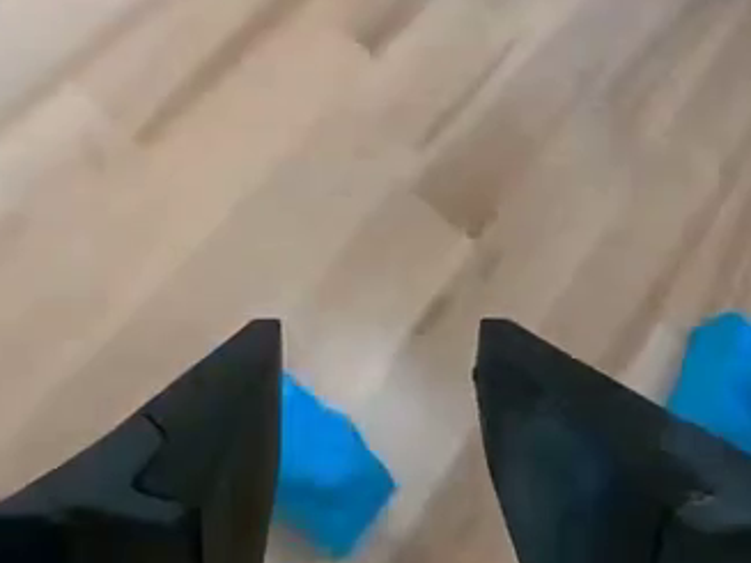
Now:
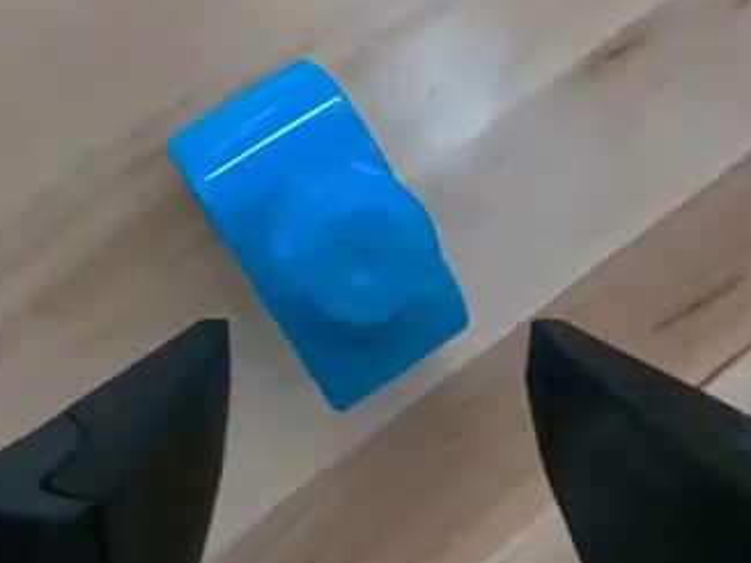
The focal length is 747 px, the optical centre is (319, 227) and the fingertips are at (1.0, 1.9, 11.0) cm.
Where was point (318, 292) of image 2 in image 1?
[310, 473]
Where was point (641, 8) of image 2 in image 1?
[433, 290]
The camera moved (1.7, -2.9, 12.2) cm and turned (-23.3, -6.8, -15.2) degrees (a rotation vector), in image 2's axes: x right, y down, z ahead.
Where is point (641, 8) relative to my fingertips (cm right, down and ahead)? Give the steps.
Match in image 1: (433, 290)
Lens distortion: small
Without the rotation = (433, 290) rotated by (23.3, 6.8, 15.2) degrees = (553, 22)
Parallax in x = 553 - 641 = -88 px
Pixels from centre = 553 - 319 = 234 px
Depth = (focal length * move right - pixels from centre * move ahead) / parallax = (747 * 1.7 - 234 * 12.2) / (-88) = (1269.9 - 2854.8) / (-88) = -1584.9 / (-88) = 18.0 cm
Right of the camera = (x - centre x) * depth / focal length = (641 - 319) * 18.0 / 747 = 7.8 cm
Down from the camera = (y - centre y) * depth / focal length = (8 - 227) * 18.0 / 747 = -5.3 cm
From the fingertips = (right, down, depth) - fingertips = (7.8, -5.3, 18.0) - (1.0, 1.9, 11.0) = (6.8, -7.2, 7.0) cm
Would the fingertips close on that exact spot? no
